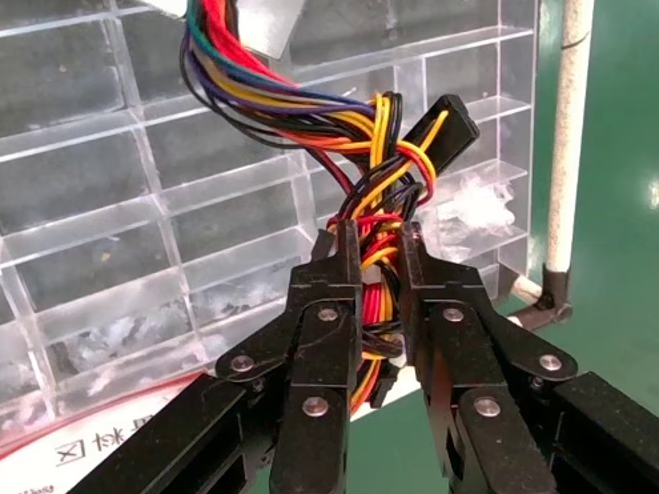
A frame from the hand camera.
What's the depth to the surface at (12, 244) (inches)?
The surface at (12, 244) sits about 18.2 in away.
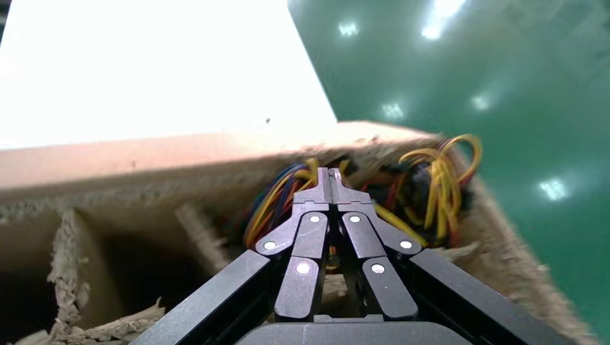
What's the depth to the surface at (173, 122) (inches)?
The surface at (173, 122) sits about 21.9 in away.
